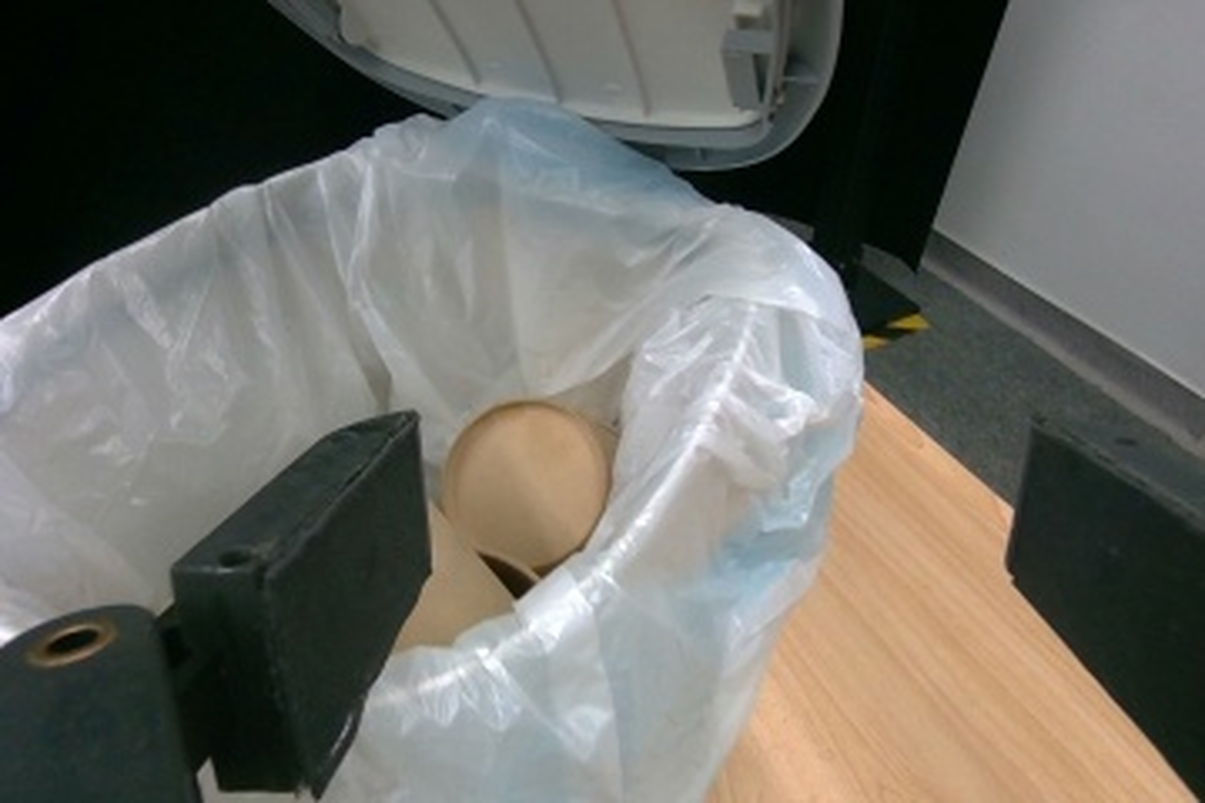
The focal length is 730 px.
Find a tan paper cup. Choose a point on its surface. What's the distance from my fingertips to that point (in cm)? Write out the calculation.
Where the fingertips would meet: at (711, 456), depth ≈ 11.2 cm
Tan paper cup: at (530, 456), depth ≈ 23.4 cm
Ahead = object depth - fingertip depth = 23.4 - 11.2 = 12.2 cm
Right of the fingertips ≈ -4.8 cm
Down from the fingertips ≈ 0.9 cm
Straight-line distance = √(ahead² + right² + down²) = √(12.2² + (-4.8)² + 0.9²) = 13.1 cm
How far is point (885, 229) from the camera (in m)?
1.53
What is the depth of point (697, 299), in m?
0.21
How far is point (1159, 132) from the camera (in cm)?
124.2
